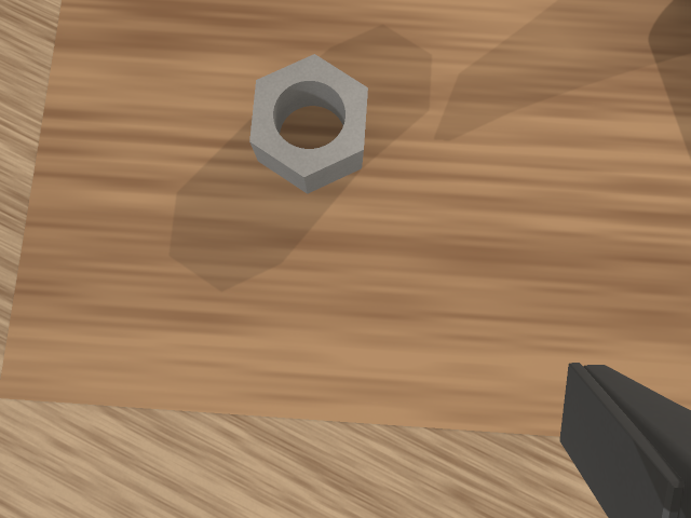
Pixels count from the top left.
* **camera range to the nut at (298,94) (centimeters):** 18
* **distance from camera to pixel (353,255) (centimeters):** 18
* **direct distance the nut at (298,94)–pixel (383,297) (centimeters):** 7
